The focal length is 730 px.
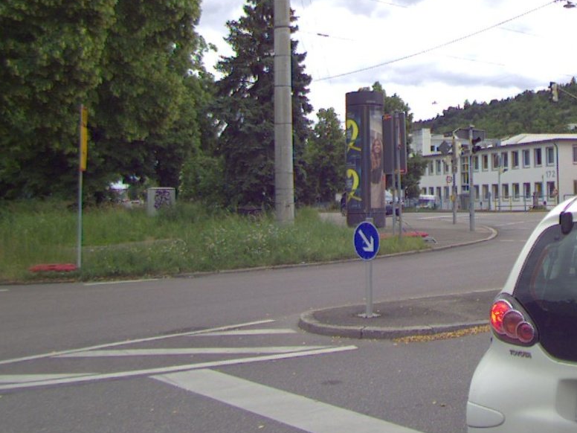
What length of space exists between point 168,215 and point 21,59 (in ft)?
47.3

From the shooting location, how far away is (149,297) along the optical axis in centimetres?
1087

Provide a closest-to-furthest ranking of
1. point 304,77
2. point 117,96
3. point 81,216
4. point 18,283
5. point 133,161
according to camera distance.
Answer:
point 18,283 → point 117,96 → point 81,216 → point 304,77 → point 133,161

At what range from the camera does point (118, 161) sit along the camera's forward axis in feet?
122

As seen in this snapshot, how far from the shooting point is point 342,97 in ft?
87.4

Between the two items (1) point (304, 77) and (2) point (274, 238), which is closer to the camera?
(2) point (274, 238)

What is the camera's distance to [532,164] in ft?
234

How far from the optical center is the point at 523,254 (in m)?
3.24

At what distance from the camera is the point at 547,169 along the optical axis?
2723 inches

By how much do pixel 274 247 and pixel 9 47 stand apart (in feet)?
23.1

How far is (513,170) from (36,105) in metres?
64.5

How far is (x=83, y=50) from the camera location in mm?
16639

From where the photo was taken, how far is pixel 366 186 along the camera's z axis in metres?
26.3

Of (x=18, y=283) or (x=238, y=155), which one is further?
(x=238, y=155)

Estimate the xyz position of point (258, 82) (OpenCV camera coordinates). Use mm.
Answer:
(-1247, -5593, 31870)

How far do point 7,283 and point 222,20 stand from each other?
21088 millimetres

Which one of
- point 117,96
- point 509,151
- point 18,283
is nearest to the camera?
point 18,283

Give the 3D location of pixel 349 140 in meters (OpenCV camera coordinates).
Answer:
(2.26, -2.63, 26.50)

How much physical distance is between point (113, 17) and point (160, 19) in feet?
3.70

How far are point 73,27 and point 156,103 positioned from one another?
397 centimetres

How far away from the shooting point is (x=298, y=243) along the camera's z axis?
17496mm

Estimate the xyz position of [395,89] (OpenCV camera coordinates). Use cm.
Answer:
(1133, -1295, 7639)

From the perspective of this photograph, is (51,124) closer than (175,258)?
No
